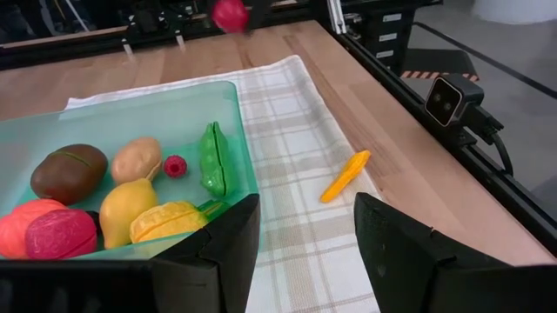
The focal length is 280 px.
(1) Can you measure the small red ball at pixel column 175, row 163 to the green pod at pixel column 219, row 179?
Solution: 63 millimeters
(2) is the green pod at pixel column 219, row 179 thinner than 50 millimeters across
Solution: yes
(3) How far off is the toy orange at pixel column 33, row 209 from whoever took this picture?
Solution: 223 millimeters
